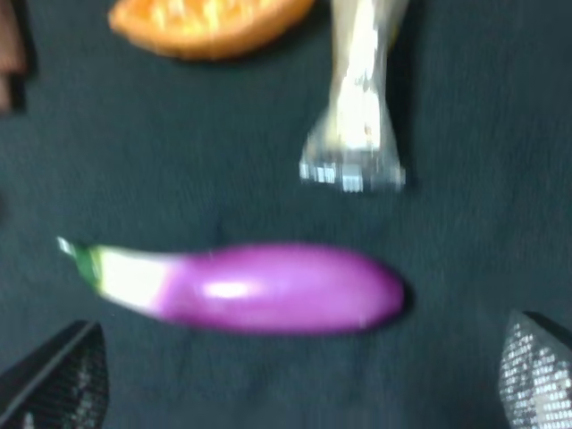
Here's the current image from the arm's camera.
The longest side of the purple eggplant at pixel (255,288) is approximately 18.0 cm.
For the purple eggplant at pixel (255,288), the width is 4.5 cm.
The purple eggplant at pixel (255,288) appears at a camera distance of 29.0 cm.
Along the camera's viewing axis, the packet at pixel (350,155) is 29.4 cm out.
